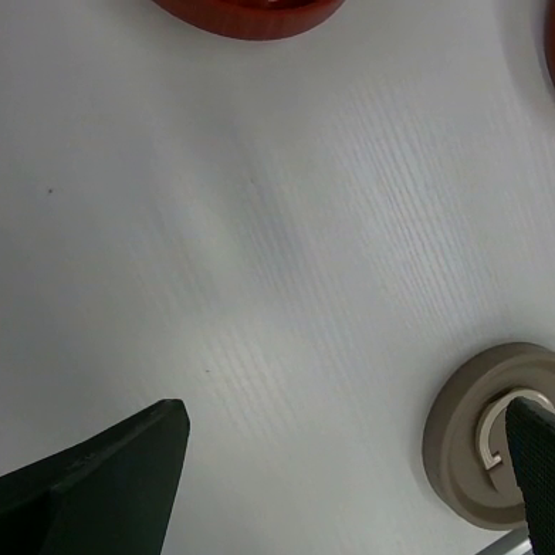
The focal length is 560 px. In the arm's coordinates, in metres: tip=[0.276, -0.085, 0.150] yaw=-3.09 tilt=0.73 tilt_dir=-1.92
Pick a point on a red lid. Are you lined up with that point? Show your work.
Red lid: pixel (250, 20)
Where the gripper would land, going straight down: (255, 327)
Error right in the image ≈ -0.006 m
Error up in the image ≈ 0.124 m
Image right, in the arm's axes = (cos(yaw), sin(yaw)) = (cos(-3.09), sin(-3.09)) = (-0.999, -0.052)
Image up, in the arm's axes = (-sin(yaw), cos(yaw)) = (0.052, -0.999)
Move = error right * image right + error up * image up = -0.006 * (-0.999, -0.052) + 0.124 * (0.052, -0.999) = (0.012, -0.124) m
New position = tip + move = (0.276, -0.085) + (0.012, -0.124) = (0.288, -0.209) m
Distance to move = sqrt(0.012^2 + (-0.124)^2) = 0.125 m
Lined up (within 0.02 m)? 0.125 >= 0.02, so no
